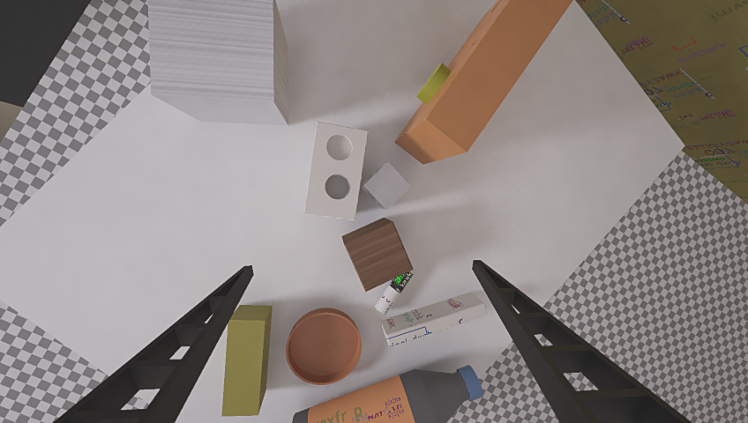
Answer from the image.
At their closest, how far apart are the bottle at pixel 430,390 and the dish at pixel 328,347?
0.014 metres
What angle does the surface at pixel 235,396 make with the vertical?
90°
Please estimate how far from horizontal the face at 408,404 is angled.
43°
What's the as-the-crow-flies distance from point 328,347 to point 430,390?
0.106 metres
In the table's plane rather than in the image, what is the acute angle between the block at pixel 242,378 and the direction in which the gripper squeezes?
84°
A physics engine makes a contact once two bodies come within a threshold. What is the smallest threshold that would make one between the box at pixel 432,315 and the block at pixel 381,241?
0.052 metres
